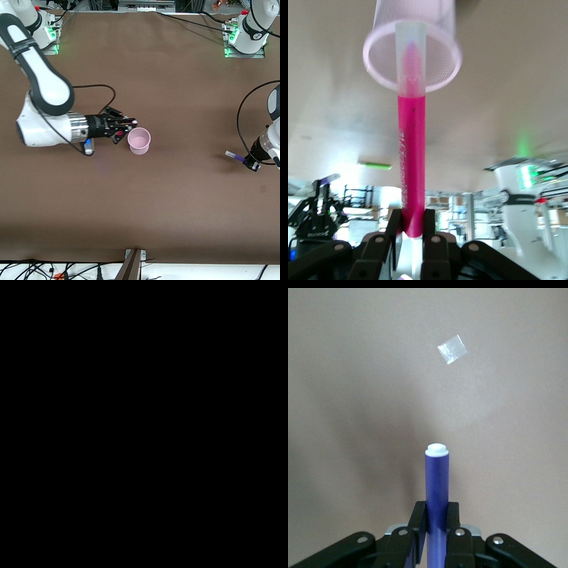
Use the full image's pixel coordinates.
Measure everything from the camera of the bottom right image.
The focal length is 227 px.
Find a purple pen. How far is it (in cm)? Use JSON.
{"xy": [437, 492], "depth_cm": 14.5}
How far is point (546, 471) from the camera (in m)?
0.304
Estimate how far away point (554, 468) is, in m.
0.305
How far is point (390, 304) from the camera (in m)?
0.258
